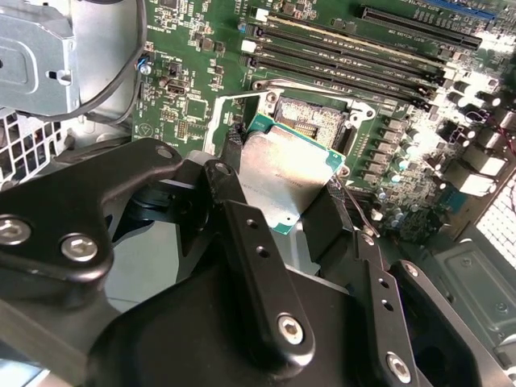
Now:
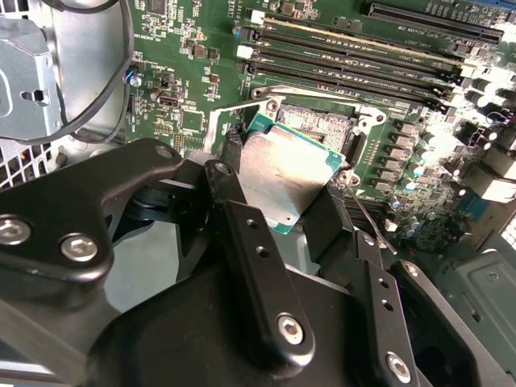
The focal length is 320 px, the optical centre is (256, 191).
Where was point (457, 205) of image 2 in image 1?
[438, 198]
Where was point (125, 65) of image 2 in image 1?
[138, 53]
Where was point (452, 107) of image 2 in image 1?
[435, 106]
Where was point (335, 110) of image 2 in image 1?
[329, 104]
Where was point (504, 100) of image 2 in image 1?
[482, 102]
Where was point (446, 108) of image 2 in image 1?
[429, 106]
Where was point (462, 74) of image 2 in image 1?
[445, 76]
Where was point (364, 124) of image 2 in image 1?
[355, 118]
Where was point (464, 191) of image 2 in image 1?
[445, 185]
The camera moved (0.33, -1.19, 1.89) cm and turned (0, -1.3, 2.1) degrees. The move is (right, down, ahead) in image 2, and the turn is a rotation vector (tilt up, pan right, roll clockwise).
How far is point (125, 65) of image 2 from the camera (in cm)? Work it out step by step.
Match in image 1: (138, 53)
Lens distortion: small
Without the rotation = (138, 53) rotated by (0, 1.3, -2.1) degrees = (141, 58)
Parallax in x = 141 − 125 = 16 px
Pixels from centre = 141 − 256 = -115 px
Depth = (focal length × move right − pixels from centre × move ahead) ÷ parallax = (320 × 0.33 − (-115) × 1.89) ÷ 16 = (105.6 − (-217.35)) ÷ 16 = 322.95 ÷ 16 = 20.2 cm
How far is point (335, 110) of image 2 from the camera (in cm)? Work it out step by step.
Match in image 1: (329, 104)
Lens distortion: small
Without the rotation = (329, 104) rotated by (0, 1.3, -2.1) degrees = (333, 101)
Parallax in y = 101 − 110 = -9 px, too small to triangulate
Estimated depth ≈ 23.7 cm
